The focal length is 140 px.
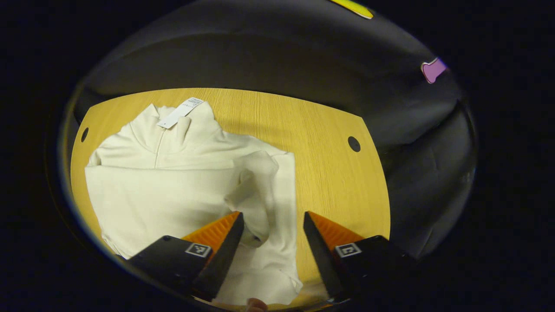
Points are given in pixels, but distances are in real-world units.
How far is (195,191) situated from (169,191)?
5.5cm

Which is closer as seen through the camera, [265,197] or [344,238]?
[344,238]

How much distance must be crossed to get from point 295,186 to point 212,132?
22.6cm

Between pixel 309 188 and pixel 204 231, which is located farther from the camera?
pixel 309 188

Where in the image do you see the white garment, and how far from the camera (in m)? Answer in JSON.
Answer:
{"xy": [173, 186], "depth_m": 0.197}

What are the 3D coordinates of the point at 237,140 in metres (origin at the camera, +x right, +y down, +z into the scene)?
(-0.087, -0.051, 0.292)

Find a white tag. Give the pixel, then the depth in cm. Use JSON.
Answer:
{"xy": [180, 112], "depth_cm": 26.4}

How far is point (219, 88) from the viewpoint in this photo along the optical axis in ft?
1.074

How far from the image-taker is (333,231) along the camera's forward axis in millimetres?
92

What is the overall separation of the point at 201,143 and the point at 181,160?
0.198 feet

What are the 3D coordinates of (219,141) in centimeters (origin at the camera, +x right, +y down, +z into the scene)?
(-12.3, -4.7, 27.5)

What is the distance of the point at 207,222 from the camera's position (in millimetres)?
195

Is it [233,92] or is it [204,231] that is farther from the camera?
[233,92]

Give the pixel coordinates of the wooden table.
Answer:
(334, 173)

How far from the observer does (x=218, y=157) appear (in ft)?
0.839

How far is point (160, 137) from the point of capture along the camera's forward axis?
0.719 ft

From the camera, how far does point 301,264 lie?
21.5cm

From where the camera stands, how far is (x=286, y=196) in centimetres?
27.5

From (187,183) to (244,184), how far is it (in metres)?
0.108

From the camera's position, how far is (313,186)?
315 millimetres
